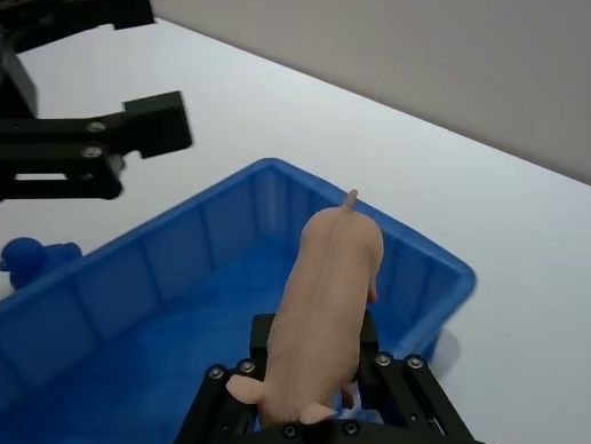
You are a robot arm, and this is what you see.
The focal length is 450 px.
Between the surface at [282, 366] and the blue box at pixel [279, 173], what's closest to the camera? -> surface at [282, 366]
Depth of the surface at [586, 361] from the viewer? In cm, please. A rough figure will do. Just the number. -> 29
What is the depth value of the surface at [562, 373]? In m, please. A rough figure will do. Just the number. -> 0.29
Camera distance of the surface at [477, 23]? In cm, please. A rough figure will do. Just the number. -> 44
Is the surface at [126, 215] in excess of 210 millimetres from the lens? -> Yes.
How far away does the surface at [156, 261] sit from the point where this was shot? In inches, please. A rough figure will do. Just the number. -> 12
